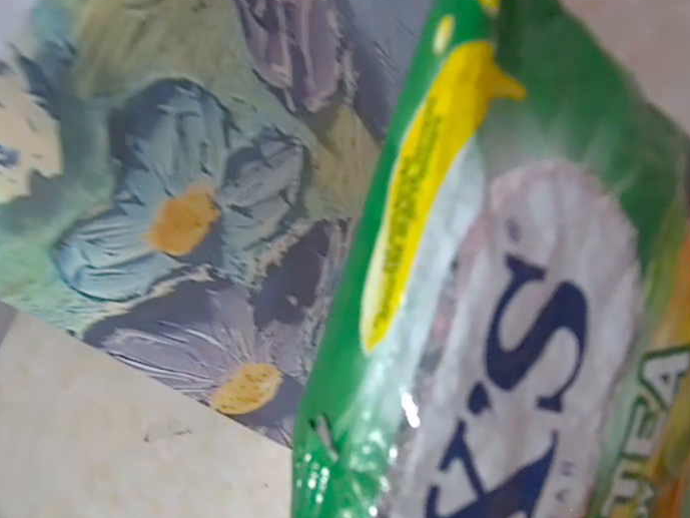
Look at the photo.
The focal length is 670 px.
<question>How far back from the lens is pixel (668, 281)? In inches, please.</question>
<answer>About 3.5 in</answer>
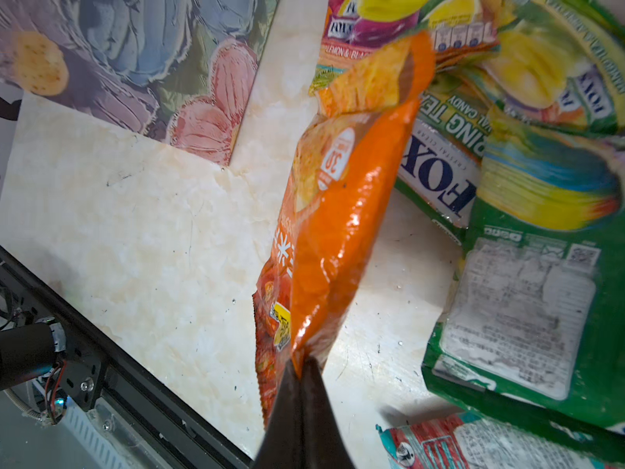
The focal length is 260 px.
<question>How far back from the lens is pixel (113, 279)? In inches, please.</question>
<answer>About 12.6 in</answer>
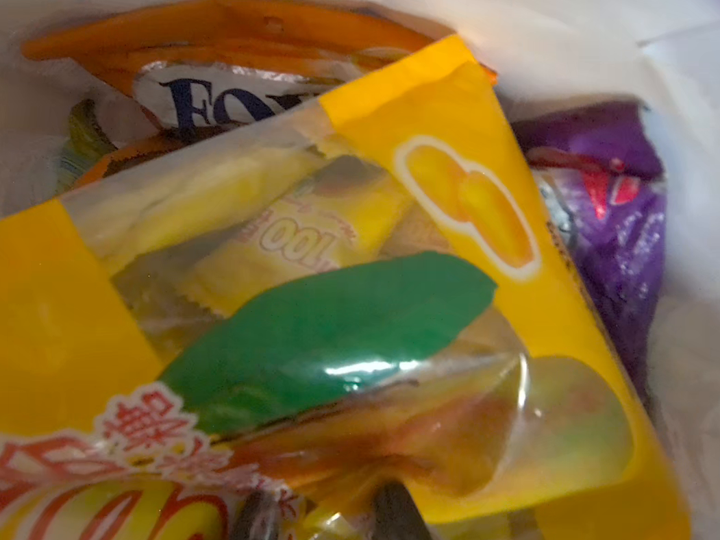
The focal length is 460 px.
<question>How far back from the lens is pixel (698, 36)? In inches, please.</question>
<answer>About 2.9 in</answer>
